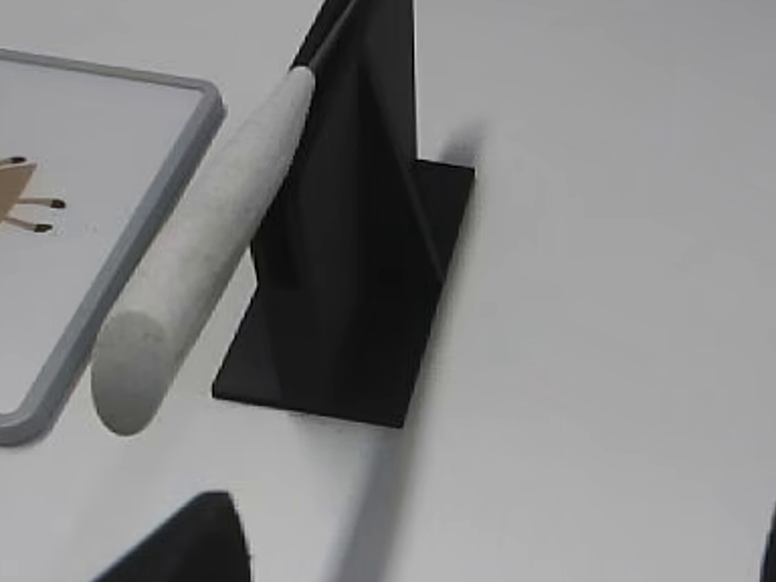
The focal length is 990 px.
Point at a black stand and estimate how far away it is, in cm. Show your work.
Position in the image: (354, 241)
Edge pixels: (310, 410), (413, 13)
Size in the image = sqrt((413 - 310)**2 + (410 - 13)**2) = 410 px
True size ~ 17.8 cm
Distance from the camera = focal length * true size / size in the image = 990 * 17.8 / 410 = 43.0 cm
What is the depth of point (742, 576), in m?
0.372
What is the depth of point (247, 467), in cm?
38.7
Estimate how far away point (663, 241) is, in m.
0.478
